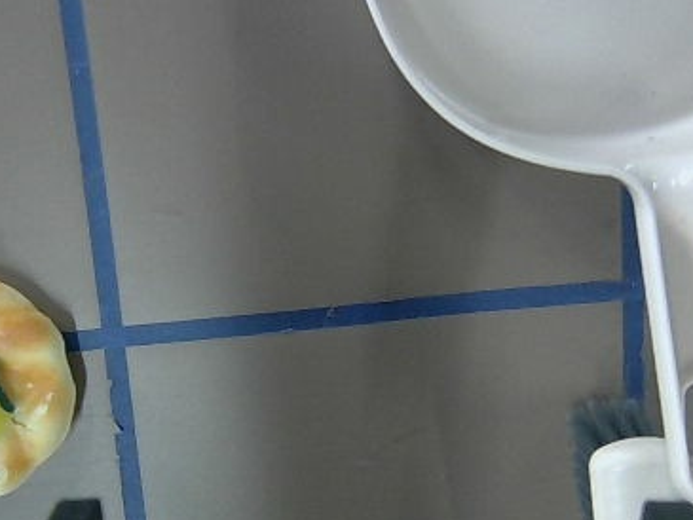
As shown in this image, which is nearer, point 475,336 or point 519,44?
point 519,44

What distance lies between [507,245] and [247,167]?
12.0 cm

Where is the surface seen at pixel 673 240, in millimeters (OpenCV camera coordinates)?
(119, -7, 327)

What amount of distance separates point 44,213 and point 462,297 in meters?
0.187

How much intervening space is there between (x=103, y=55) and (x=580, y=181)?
21.3cm

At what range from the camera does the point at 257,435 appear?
1.304 ft

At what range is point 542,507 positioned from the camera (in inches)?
16.25

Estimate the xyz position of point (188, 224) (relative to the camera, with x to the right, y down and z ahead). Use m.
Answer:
(-0.069, -0.015, 0.382)

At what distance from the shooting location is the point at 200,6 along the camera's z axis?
37.9 cm

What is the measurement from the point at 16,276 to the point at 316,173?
13.9cm

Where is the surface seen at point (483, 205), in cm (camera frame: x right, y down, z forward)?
(6.0, -2.4, 39.4)

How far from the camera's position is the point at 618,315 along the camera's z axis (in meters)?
0.412

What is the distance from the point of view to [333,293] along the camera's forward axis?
392mm

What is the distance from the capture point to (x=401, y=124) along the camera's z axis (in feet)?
1.266

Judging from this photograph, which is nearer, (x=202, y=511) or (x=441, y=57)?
(x=441, y=57)

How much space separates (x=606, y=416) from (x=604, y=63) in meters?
0.156

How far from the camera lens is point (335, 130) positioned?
384 mm

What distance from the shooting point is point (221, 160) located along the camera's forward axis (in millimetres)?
381

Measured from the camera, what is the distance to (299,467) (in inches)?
15.77

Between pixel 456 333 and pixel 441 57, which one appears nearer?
pixel 441 57

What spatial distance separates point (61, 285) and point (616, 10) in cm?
26.5
